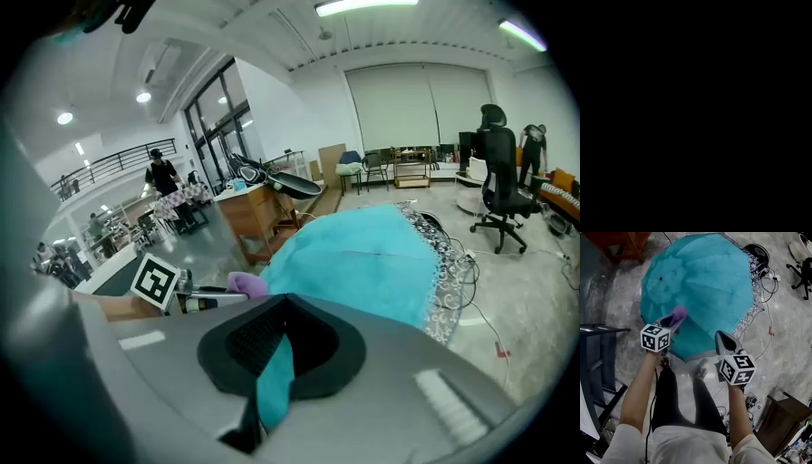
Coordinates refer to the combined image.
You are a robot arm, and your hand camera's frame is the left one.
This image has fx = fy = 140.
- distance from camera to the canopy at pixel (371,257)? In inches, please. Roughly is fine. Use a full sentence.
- Looking through the camera, the canopy at pixel (371,257) is about 10 in away.
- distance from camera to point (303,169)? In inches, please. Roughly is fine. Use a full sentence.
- Looking through the camera, point (303,169) is about 116 in away.
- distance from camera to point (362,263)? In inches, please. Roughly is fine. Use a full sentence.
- Looking through the camera, point (362,263) is about 10 in away.
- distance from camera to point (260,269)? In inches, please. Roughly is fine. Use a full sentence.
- Looking through the camera, point (260,269) is about 51 in away.
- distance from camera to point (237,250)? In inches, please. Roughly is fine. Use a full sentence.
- Looking through the camera, point (237,250) is about 52 in away.
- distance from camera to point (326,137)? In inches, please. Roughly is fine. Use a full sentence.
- Looking through the camera, point (326,137) is about 104 in away.
